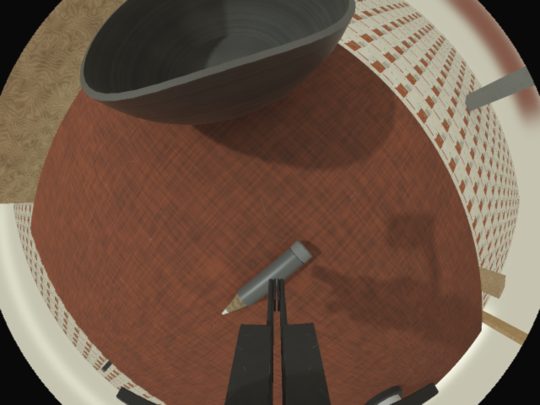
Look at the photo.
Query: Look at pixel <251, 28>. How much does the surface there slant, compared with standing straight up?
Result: 38 deg
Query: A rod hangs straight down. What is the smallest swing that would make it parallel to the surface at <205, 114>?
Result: 11 deg
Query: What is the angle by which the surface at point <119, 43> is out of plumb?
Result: 9 deg
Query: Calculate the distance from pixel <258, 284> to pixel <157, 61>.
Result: 23.7cm
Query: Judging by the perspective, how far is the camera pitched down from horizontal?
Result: 88 deg
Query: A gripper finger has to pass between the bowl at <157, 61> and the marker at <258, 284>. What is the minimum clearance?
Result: 10.1cm
